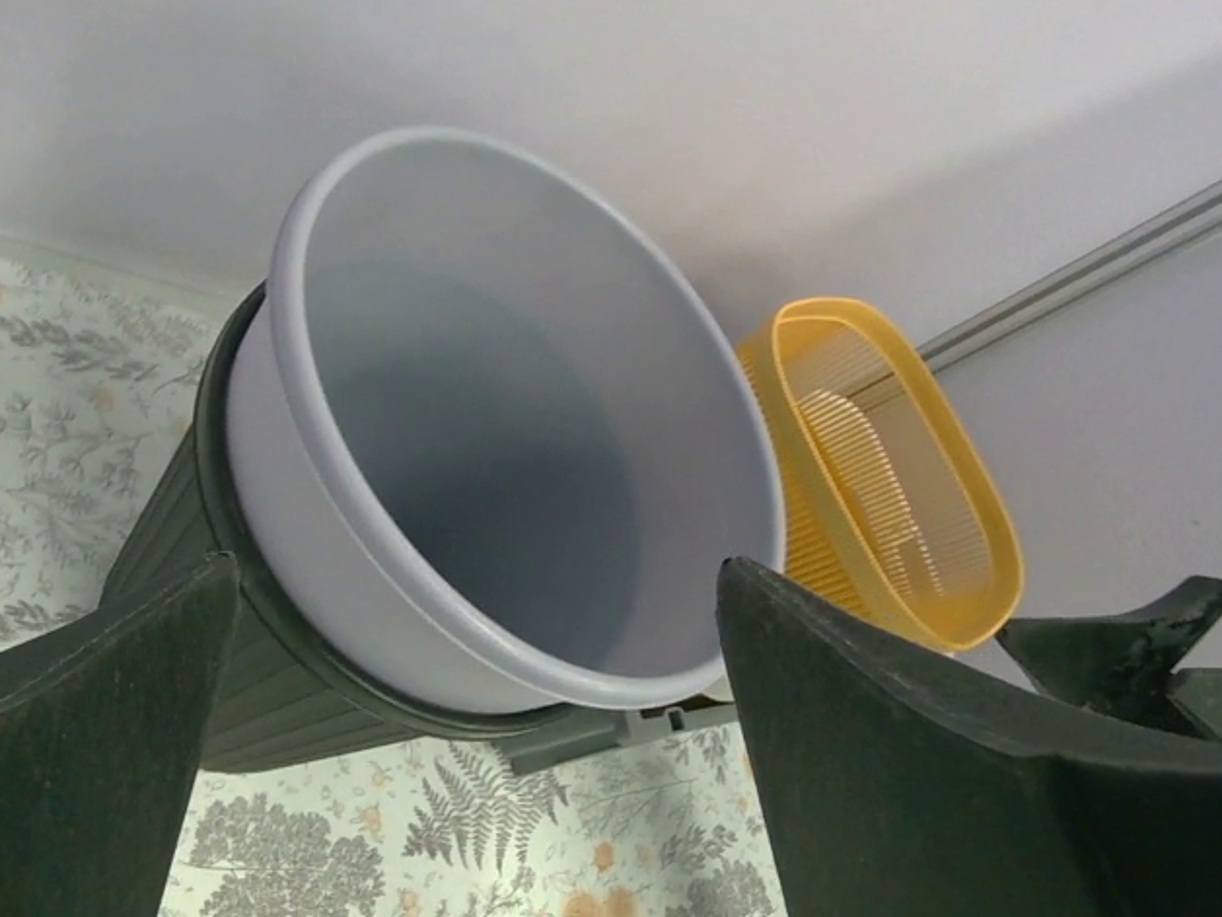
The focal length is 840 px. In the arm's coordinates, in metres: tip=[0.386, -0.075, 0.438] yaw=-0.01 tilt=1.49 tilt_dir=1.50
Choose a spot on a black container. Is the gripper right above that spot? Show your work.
Black container: pixel (300, 711)
Where the gripper would land: (7, 859)
Error right in the picture ≈ 0.067 m
Error up in the picture ≈ 0.042 m
Picture right, in the arm's axes = (cos(yaw), sin(yaw)) = (cos(-0.01), sin(-0.01)) = (1.000, -0.010)
Picture up, in the arm's axes = (-sin(yaw), cos(yaw)) = (0.010, 1.000)
Move = error right × picture right + error up × picture up = 0.067 × (1.000, -0.010) + 0.042 × (0.010, 1.000) = (0.067, 0.041) m
New position = tip + move = (0.386, -0.075) + (0.067, 0.041) = (0.453, -0.034) m
Distance to move = √(0.067² + 0.041²) = 0.079 m
Lined up (within 0.02 m)? 0.079 ≥ 0.02, so no
